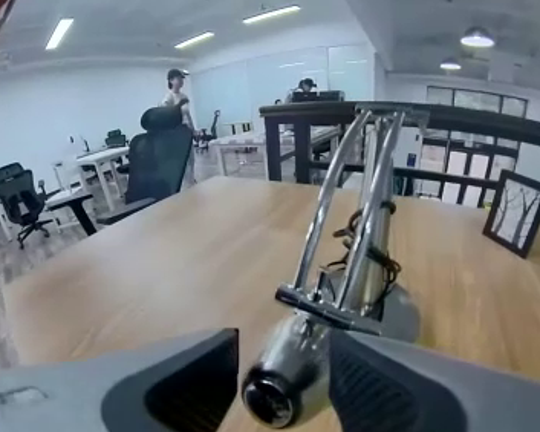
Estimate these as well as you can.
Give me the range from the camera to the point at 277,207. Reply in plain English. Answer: Looking through the camera, the point at 277,207 is about 0.609 metres away.
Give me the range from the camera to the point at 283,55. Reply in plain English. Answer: Looking through the camera, the point at 283,55 is about 4.610 metres away.
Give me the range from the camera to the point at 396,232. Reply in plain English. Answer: Looking through the camera, the point at 396,232 is about 0.452 metres away.
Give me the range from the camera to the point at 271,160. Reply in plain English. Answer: Looking through the camera, the point at 271,160 is about 1.053 metres away.
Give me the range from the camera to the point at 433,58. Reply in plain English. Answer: Looking through the camera, the point at 433,58 is about 4.604 metres away.
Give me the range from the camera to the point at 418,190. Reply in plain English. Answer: Looking through the camera, the point at 418,190 is about 7.066 metres away.
